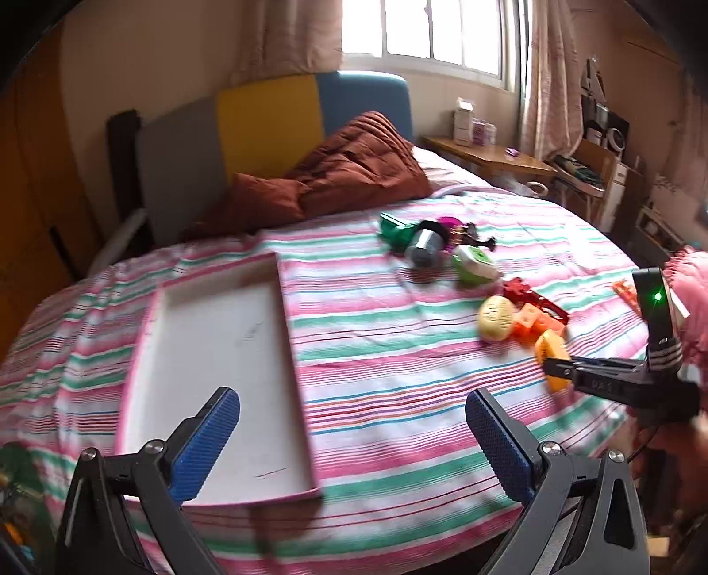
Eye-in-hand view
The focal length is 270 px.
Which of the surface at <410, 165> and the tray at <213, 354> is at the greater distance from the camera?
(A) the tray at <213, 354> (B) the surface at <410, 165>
(B) the surface at <410, 165>
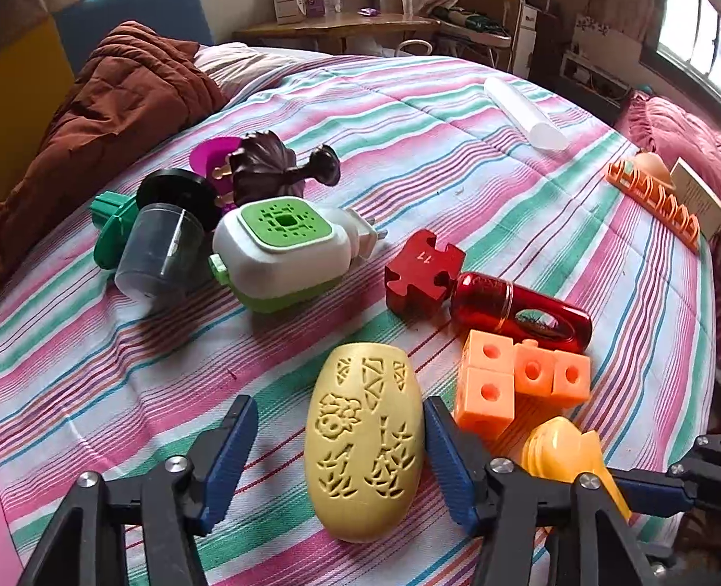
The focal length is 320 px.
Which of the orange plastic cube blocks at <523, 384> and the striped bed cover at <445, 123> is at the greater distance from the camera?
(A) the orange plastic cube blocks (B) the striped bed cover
(B) the striped bed cover
